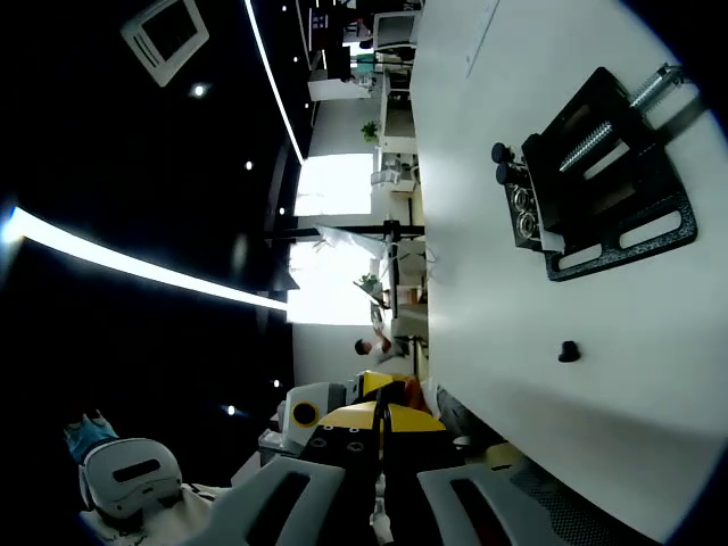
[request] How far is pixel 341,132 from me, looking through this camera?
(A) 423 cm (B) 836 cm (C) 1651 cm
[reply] A
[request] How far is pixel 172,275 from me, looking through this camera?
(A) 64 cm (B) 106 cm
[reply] B
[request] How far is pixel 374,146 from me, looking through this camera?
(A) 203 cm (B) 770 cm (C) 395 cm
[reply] C
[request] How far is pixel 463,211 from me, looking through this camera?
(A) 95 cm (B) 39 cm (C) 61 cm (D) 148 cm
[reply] B
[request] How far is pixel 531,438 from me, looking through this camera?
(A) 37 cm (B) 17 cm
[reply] B
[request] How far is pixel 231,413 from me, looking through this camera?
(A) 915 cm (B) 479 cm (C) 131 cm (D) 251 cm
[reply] D
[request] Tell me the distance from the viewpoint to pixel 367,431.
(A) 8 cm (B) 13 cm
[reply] A
